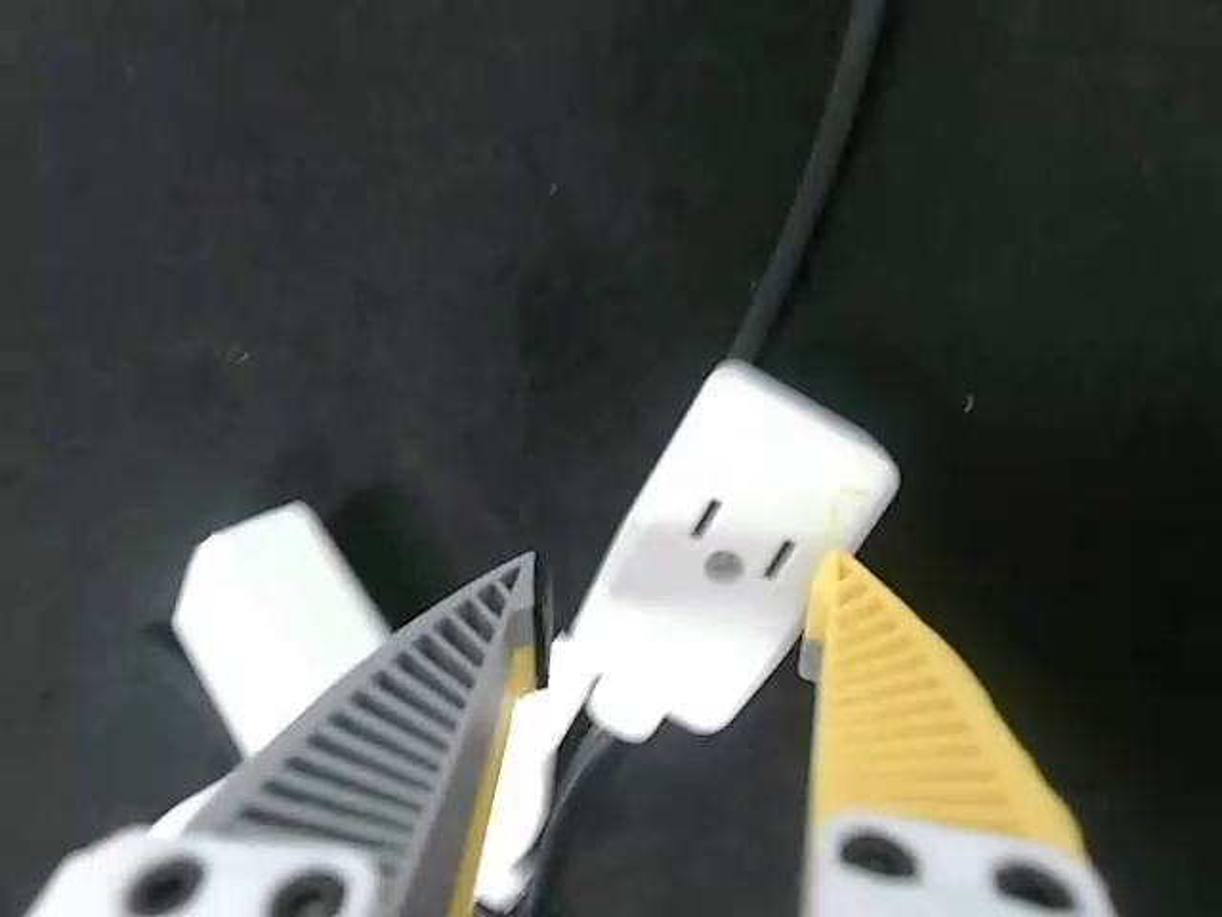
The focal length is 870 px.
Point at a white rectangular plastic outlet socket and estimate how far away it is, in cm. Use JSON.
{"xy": [766, 482], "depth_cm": 12.6}
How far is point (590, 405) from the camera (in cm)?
16.2
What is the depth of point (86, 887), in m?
0.069
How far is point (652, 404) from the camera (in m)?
0.157
